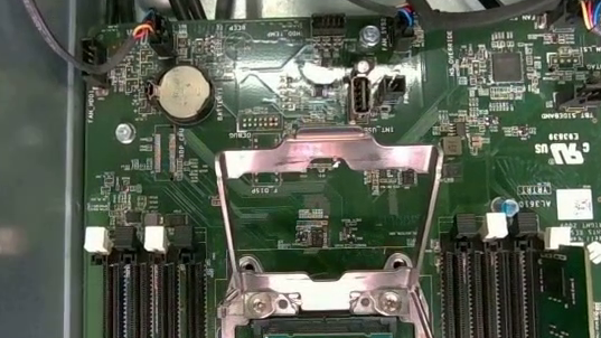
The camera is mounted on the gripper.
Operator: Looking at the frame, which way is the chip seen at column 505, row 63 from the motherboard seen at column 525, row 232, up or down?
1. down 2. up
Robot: 2. up
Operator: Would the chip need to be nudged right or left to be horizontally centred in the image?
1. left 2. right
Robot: 1. left
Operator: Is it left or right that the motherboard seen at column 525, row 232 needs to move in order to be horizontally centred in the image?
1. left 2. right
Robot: 1. left
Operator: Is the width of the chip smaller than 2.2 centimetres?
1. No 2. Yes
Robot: 2. Yes
